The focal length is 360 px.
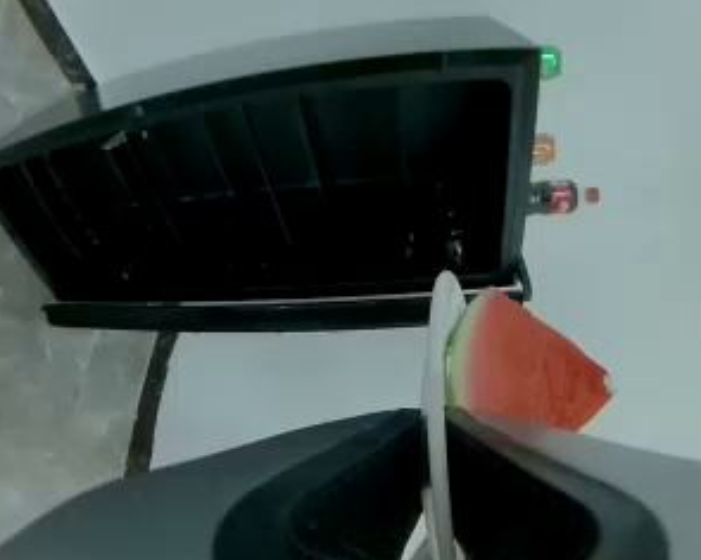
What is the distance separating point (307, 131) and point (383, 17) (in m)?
0.290

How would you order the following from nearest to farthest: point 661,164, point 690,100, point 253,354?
point 690,100 < point 661,164 < point 253,354

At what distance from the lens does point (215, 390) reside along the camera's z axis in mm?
1060

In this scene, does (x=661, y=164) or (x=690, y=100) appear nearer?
(x=690, y=100)

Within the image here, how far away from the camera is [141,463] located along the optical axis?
103.2 cm

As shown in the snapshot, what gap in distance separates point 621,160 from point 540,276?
37.5 centimetres

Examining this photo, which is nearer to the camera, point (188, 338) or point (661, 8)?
point (661, 8)

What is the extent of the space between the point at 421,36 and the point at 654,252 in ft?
2.807

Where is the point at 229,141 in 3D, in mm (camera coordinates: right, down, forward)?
(-290, -312, 797)

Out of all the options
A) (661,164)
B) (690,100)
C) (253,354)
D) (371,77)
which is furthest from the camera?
(253,354)

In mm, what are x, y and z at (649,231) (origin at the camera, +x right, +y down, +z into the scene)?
(833, -117, 782)

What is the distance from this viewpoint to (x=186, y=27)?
634 mm

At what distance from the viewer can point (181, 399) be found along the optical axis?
3.555 ft

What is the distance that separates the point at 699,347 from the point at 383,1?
1.068 meters

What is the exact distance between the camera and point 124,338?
3.622 feet

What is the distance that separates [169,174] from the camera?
35.57 inches

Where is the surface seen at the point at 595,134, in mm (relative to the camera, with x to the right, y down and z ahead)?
(561, -335, 661)

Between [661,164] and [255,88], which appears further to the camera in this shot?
[661,164]

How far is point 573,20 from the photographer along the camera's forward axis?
0.484m

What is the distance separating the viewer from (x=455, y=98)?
633mm

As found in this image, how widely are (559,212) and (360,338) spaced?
24.17 inches

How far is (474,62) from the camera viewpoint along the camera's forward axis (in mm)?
332

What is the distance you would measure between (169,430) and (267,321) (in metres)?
0.666
